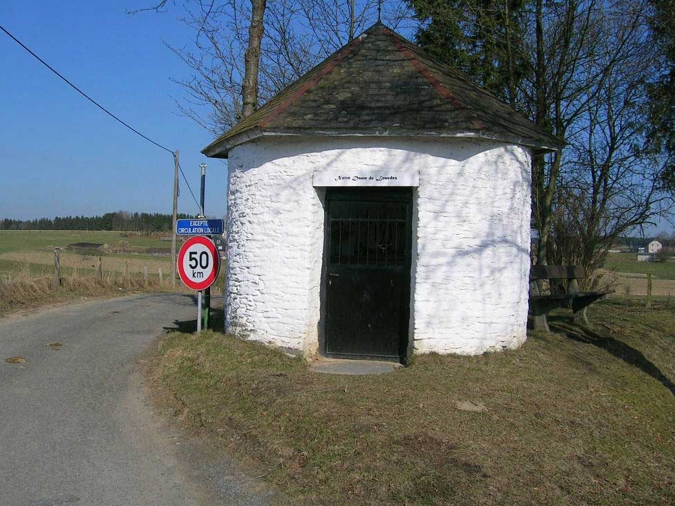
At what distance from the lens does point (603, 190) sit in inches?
607

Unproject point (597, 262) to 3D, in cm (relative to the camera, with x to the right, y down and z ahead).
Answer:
(598, 22, 1494)

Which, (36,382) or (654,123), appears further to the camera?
(654,123)

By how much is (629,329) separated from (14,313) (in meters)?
12.6

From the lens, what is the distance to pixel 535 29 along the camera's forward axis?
13.6m

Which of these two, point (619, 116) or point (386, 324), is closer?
point (386, 324)

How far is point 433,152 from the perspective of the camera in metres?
8.31

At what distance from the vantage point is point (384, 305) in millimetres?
8773

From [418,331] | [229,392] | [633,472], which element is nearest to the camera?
[633,472]

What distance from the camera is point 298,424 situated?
5.79 meters

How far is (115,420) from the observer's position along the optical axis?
252 inches

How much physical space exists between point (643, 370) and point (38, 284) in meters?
14.8

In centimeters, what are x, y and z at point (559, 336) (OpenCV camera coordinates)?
(366, 137, 1065)

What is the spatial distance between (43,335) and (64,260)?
2273 centimetres

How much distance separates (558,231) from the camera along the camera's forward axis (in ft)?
48.3

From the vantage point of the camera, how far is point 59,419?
6.39 meters

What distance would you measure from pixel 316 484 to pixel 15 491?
7.15 feet

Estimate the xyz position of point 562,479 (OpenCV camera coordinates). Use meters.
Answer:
(1.72, 1.73, 4.95)

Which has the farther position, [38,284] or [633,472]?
[38,284]

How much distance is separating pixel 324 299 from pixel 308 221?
45.5 inches

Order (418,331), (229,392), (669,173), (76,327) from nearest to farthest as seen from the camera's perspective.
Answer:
(229,392), (418,331), (76,327), (669,173)

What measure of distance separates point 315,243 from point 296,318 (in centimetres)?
103

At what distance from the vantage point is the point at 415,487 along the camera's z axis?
4.65m
